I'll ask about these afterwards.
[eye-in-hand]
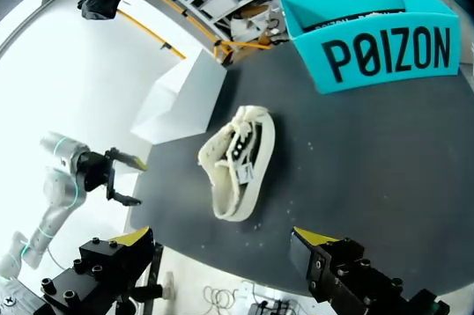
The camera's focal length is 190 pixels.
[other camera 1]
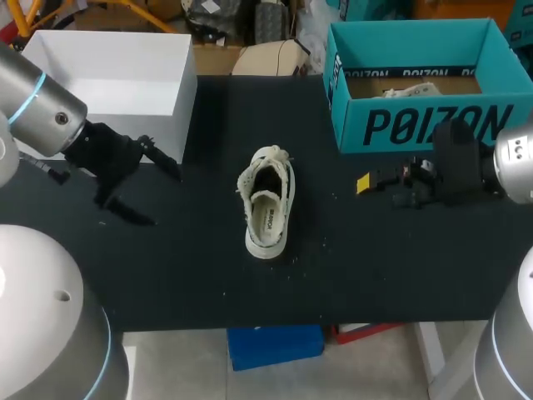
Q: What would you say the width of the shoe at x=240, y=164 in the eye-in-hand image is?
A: The shoe at x=240, y=164 in the eye-in-hand image is roughly 0.140 meters across.
